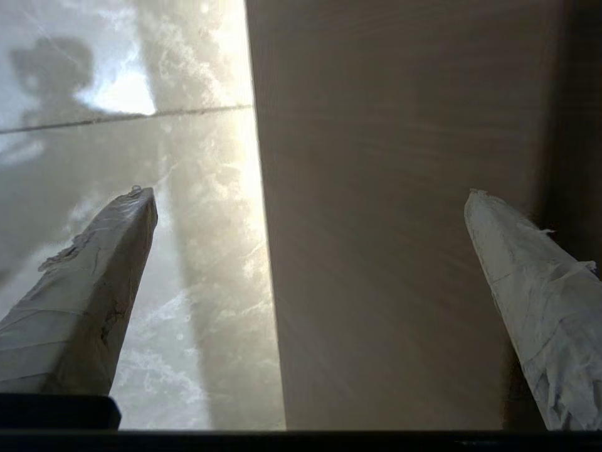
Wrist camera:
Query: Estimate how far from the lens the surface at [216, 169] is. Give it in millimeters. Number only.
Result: 550
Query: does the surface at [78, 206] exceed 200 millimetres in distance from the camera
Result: yes
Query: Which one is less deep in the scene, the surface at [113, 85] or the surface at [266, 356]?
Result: surface at [113, 85]
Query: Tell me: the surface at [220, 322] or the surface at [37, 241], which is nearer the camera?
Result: surface at [37, 241]
